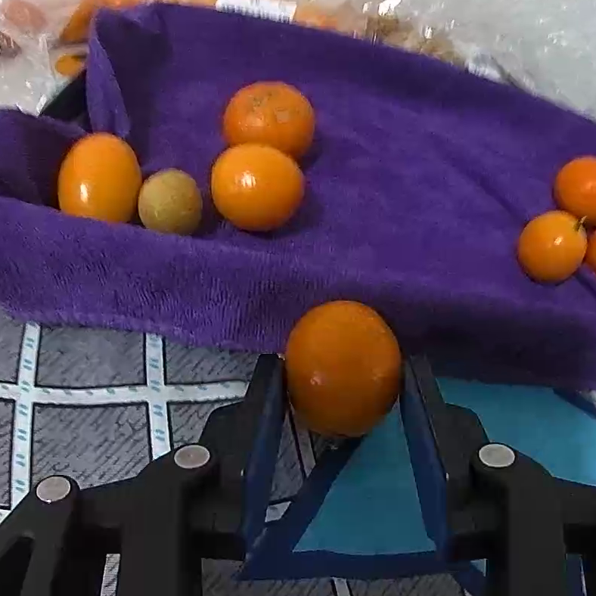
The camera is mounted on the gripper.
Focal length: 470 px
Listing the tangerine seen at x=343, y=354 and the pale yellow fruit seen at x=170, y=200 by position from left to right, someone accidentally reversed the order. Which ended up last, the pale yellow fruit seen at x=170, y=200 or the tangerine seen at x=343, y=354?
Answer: the pale yellow fruit
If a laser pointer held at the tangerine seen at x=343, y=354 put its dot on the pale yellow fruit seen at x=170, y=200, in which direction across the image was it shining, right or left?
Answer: left
